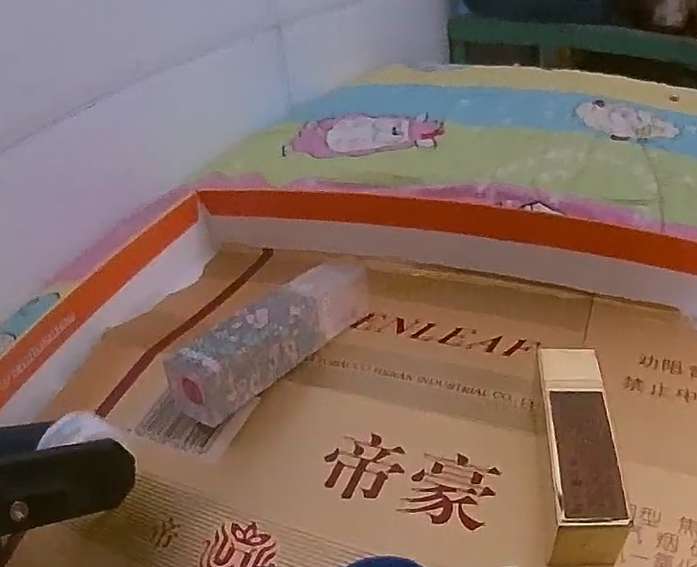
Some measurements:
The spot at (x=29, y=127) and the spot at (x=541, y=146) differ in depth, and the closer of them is the spot at (x=29, y=127).
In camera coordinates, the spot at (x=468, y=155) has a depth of 0.363 metres.
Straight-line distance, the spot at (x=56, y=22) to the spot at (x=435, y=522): 0.344 metres.
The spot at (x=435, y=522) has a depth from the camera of 0.136 metres.
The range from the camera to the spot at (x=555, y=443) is 0.131 metres.
